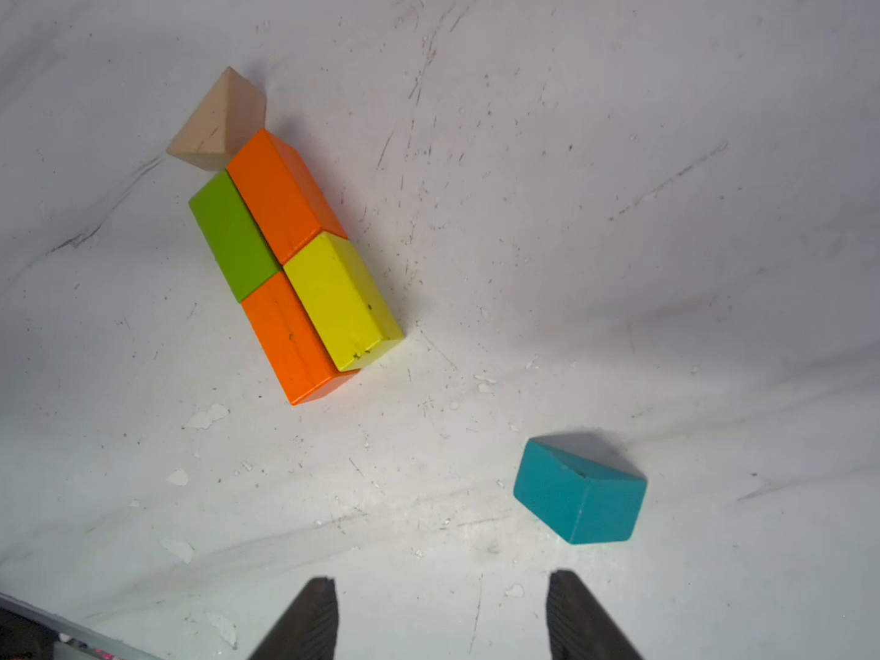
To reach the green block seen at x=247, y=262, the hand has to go left.
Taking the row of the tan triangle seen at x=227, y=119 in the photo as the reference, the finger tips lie below it.
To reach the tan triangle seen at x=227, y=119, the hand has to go left.
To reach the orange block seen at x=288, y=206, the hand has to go left.
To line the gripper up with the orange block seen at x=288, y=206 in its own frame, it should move 8 cm to the left and 6 cm up.
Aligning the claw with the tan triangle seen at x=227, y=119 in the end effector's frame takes 11 cm to the left and 10 cm up.
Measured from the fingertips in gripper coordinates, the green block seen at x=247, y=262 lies 10 cm to the left, 3 cm up and 15 cm forward.
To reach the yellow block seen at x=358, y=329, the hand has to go left.
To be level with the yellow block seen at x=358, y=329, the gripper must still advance 12 cm.
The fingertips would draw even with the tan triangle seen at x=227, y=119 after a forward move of 18 cm.
